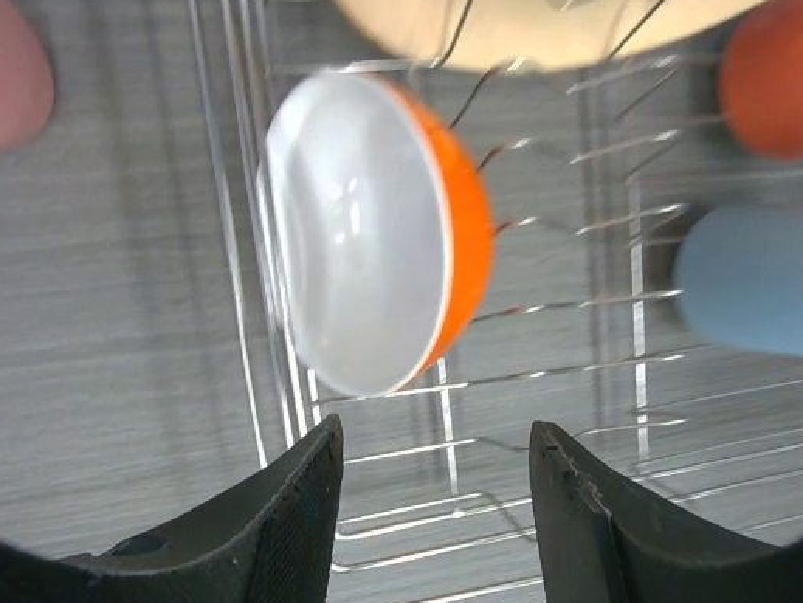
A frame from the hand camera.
<question>To get to the grey-blue cup at x=783, y=281, does the pink cup at x=5, y=72 need to travel up or down in the frame?</question>
<answer>down</answer>
<question>The grey-blue cup at x=783, y=281 doesn't move. Which way, right or left, does the pink cup at x=5, y=72 need to travel in the image to reach it?</question>
<answer>right</answer>
